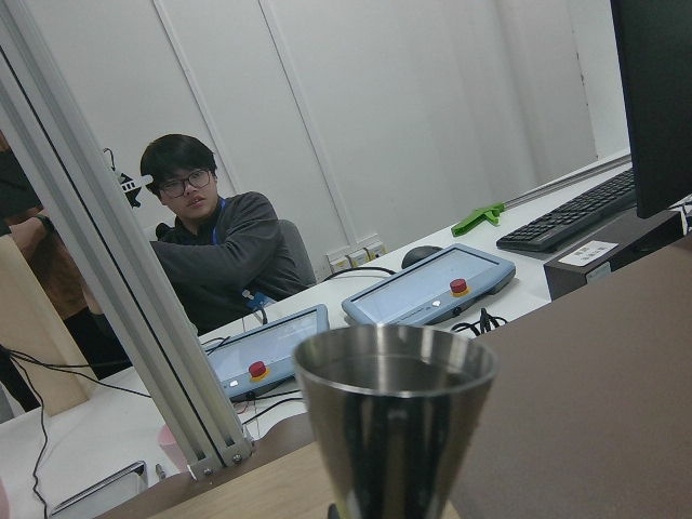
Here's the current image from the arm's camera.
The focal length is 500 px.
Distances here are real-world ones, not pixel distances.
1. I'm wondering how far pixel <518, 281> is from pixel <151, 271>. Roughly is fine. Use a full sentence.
Pixel <518, 281> lies at a distance from pixel <151, 271> of about 66 cm.
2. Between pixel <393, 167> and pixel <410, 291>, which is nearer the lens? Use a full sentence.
From the camera's viewpoint, the closer of pixel <410, 291> and pixel <393, 167> is pixel <410, 291>.
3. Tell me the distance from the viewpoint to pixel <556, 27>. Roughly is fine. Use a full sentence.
The camera sees pixel <556, 27> at a depth of 191 cm.
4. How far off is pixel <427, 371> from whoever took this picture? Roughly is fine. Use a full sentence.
Measured from the camera, pixel <427, 371> is 18 cm away.
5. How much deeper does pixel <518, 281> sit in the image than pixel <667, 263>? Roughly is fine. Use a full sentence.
Subtracting the depth of pixel <667, 263> from that of pixel <518, 281> gives 30 cm.
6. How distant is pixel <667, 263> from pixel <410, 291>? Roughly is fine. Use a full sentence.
The actual distance between pixel <410, 291> and pixel <667, 263> is close to 45 cm.
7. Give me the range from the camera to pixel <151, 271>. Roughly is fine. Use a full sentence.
Pixel <151, 271> has a depth from the camera of 47 cm.
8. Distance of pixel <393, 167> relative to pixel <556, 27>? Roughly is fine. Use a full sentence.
Pixel <556, 27> and pixel <393, 167> sit about 93 cm from each other.
